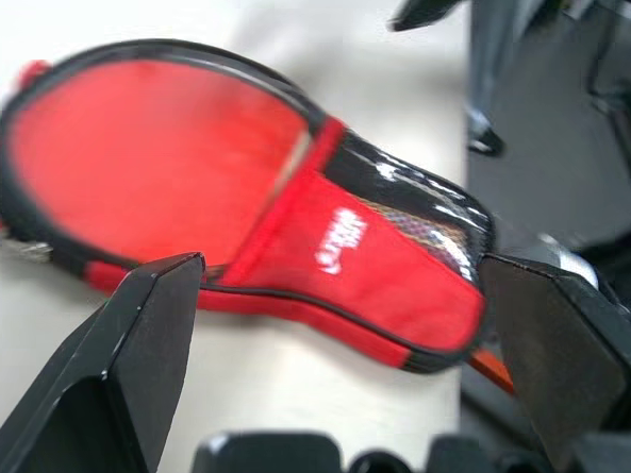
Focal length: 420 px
Relative to the camera, the spot at (x=68, y=251) sits at a depth of 18.4 cm.
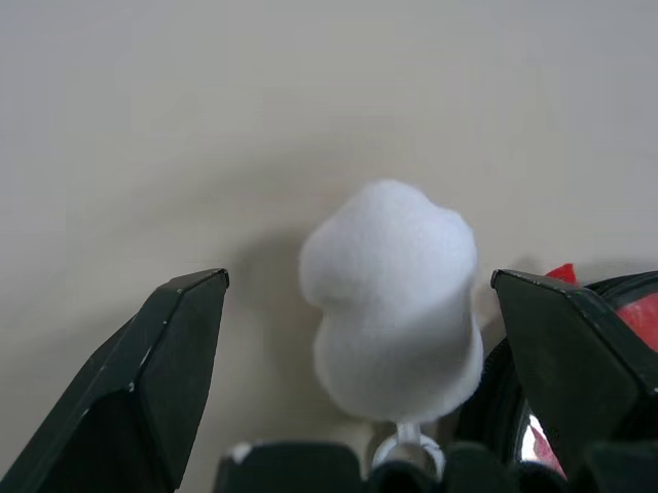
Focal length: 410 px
Relative to the camera, the small white fluffy charm at (x=397, y=299) sits at a depth of 8.8 cm.
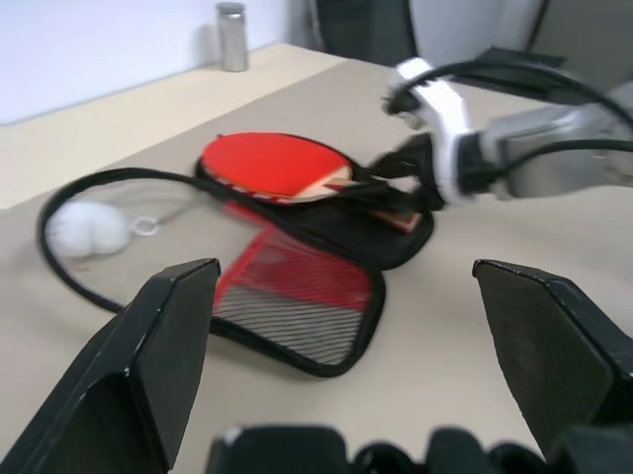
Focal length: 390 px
Relative to the camera, the spot at (x=226, y=263) sits at a depth of 34.9 cm.
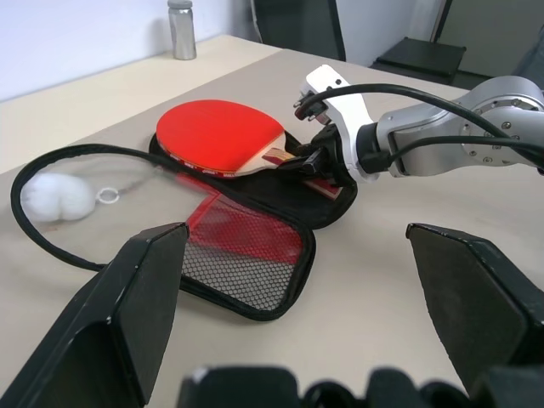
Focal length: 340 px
Relative to the camera, the case at (x=254, y=260) sits at a depth of 31.4 cm.
